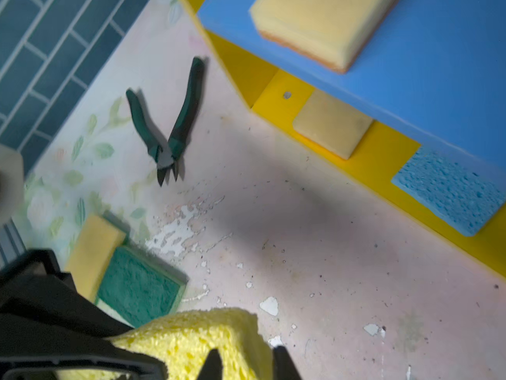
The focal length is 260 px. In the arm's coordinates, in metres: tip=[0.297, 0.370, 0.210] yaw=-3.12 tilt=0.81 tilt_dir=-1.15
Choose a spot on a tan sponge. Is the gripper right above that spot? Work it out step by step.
Tan sponge: pixel (329, 123)
Where the gripper would land: (256, 351)
Offset right in the picture ≈ 0.035 m
Offset up in the picture ≈ 0.174 m
Picture right, in the arm's axes = (cos(yaw), sin(yaw)) = (cos(-3.12), sin(-3.12)) = (-1.000, -0.022)
Picture up, in the arm's axes = (-sin(yaw), cos(yaw)) = (0.022, -1.000)
Move = offset right × picture right + offset up × picture up = 0.035 × (-1.000, -0.022) + 0.174 × (0.022, -1.000) = (-0.031, -0.175) m
Goal = tip + move = (0.297, 0.370) + (-0.031, -0.175) = (0.266, 0.195) m
Length of the move = √((-0.031)² + (-0.175)²) = 0.178 m
Lined up (within 0.02 m)? 0.178 ≥ 0.02, so no
